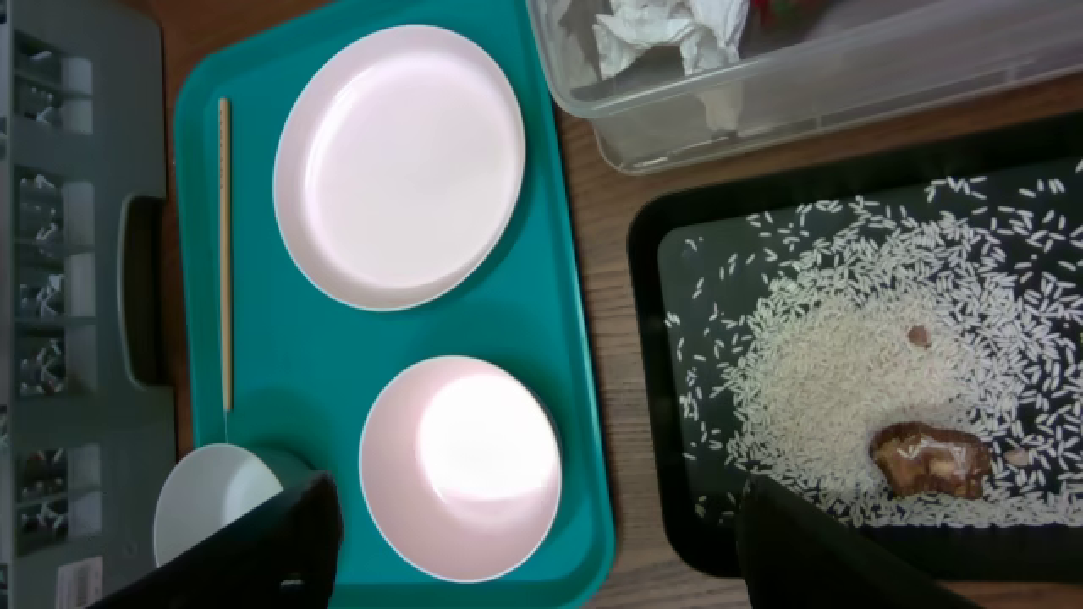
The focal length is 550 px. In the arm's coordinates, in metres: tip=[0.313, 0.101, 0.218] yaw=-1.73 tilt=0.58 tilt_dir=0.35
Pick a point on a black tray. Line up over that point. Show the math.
Black tray: at (1017, 552)
Going straight down, the gripper lands at: (659, 391)
Error right in the image ≈ 0.161 m
Error up in the image ≈ -0.068 m
Image right, in the arm's axes = (cos(yaw), sin(yaw)) = (cos(-1.73), sin(-1.73)) = (-0.159, -0.987)
Image up, in the arm's axes = (-sin(yaw), cos(yaw)) = (0.987, -0.159)
Move = error right × image right + error up × image up = 0.161 × (-0.159, -0.987) + (-0.068) × (0.987, -0.159) = (-0.093, -0.148) m
Goal = tip + move = (0.313, 0.101) + (-0.093, -0.148) = (0.220, -0.047) m
Length of the move = √((-0.093)² + (-0.148)²) = 0.175 m
Already lined up (within 0.02 m)? 0.175 ≥ 0.02, so no
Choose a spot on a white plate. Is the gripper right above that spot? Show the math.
White plate: at (400, 159)
Going straight down, the gripper lands at: (659, 391)
Error right in the image ≈ -0.169 m
Error up in the image ≈ 0.148 m
Image right, in the arm's axes = (cos(yaw), sin(yaw)) = (cos(-1.73), sin(-1.73)) = (-0.159, -0.987)
Image up, in the arm's axes = (-sin(yaw), cos(yaw)) = (0.987, -0.159)
Move = error right × image right + error up × image up = -0.169 × (-0.159, -0.987) + 0.148 × (0.987, -0.159) = (0.173, 0.143) m
Goal = tip + move = (0.313, 0.101) + (0.173, 0.143) = (0.486, 0.244) m
Length of the move = √(0.173² + 0.143²) = 0.224 m
Lined up (within 0.02 m)? 0.224 ≥ 0.02, so no
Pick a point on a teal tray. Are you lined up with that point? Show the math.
Teal tray: at (322, 352)
Going straight down, the gripper lands at: (659, 391)
Error right in the image ≈ -0.232 m
Error up in the image ≈ 0.018 m
Image right, in the arm's axes = (cos(yaw), sin(yaw)) = (cos(-1.73), sin(-1.73)) = (-0.159, -0.987)
Image up, in the arm's axes = (-sin(yaw), cos(yaw)) = (0.987, -0.159)
Move = error right × image right + error up × image up = -0.232 × (-0.159, -0.987) + 0.018 × (0.987, -0.159) = (0.055, 0.226) m
Goal = tip + move = (0.313, 0.101) + (0.055, 0.226) = (0.368, 0.327) m
Length of the move = √(0.055² + 0.226²) = 0.233 m
Lined up (within 0.02 m)? 0.233 ≥ 0.02, so no
